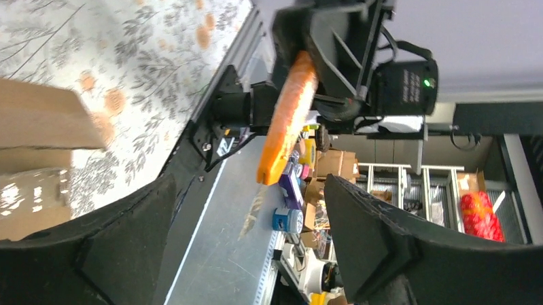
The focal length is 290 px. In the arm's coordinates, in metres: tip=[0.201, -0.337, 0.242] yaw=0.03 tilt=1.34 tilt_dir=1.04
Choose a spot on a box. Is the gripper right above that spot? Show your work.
Box: at (32, 125)
Going straight down, the gripper lands at: (6, 176)
Gap right in the image ≈ -0.059 m, after correcting for the viewing angle (in raw pixels, the point is right of the landing spot)
Gap up in the image ≈ 0.026 m
Image right, in the arm's axes = (cos(yaw), sin(yaw)) = (cos(0.03), sin(0.03)) = (1.000, 0.030)
Image up, in the arm's axes = (-sin(yaw), cos(yaw)) = (-0.030, 1.000)
Move = gap right * image right + gap up * image up = -0.059 * (1.000, 0.030) + 0.026 * (-0.030, 1.000) = (-0.060, 0.024) m
Target = tip + move = (0.201, -0.337) + (-0.060, 0.024) = (0.141, -0.313) m
Distance to move = sqrt((-0.060)^2 + 0.024^2) = 0.065 m
Lined up (within 0.02 m)? 0.065 >= 0.02, so no
